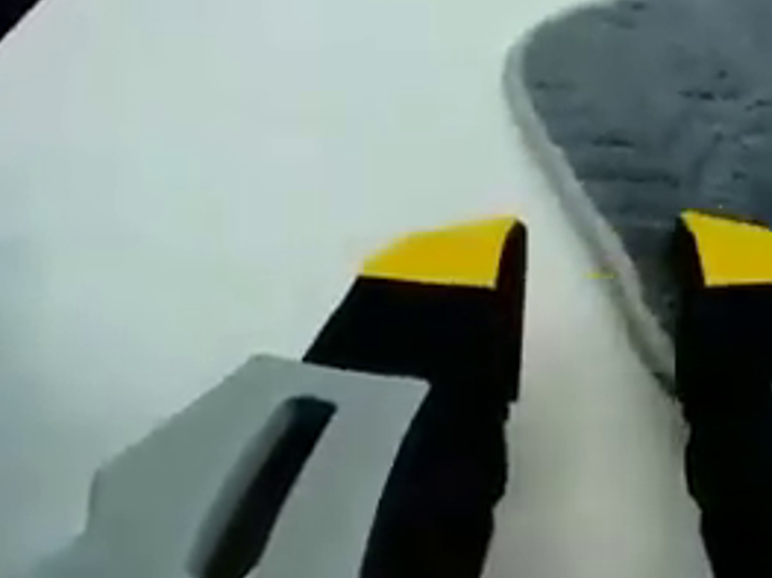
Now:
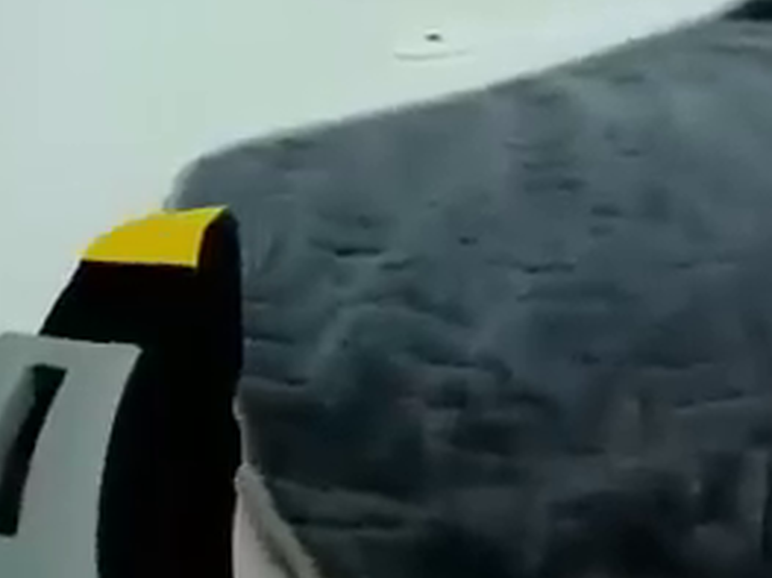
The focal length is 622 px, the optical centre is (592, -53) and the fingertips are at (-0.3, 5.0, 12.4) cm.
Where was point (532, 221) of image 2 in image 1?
out of view
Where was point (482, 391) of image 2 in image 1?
out of view
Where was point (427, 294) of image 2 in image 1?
out of view
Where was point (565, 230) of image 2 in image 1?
out of view
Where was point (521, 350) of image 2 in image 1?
out of view
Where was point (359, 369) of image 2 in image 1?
[755, 196]
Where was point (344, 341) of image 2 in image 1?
[736, 172]
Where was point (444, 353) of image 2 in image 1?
out of view
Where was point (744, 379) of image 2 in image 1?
out of view
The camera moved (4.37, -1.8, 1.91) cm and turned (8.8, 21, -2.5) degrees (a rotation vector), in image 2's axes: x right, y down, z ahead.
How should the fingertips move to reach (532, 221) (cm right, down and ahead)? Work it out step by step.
Same point in image 1: out of view, so can't triangulate
Depth ≈ 20.7 cm
Right of the camera ≈ -2.1 cm
Down from the camera ≈ 9.8 cm
From the fingertips = (right, down, depth) − fingertips = (-2.1, 9.8, 20.7) − (-0.3, 5.0, 12.4) = (-1.8, 4.8, 8.3) cm
Between the fingers? no
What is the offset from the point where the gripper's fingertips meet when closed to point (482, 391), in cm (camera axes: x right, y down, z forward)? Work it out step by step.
Same point in image 1: out of view, so can't triangulate
Depth ≈ 13.1 cm
Right of the camera ≈ -2.9 cm
Down from the camera ≈ 11.7 cm
From the fingertips = (right, down, depth) − fingertips = (-2.9, 11.7, 13.1) − (-0.3, 5.0, 12.4) = (-2.6, 6.7, 0.7) cm
Between the fingers? no
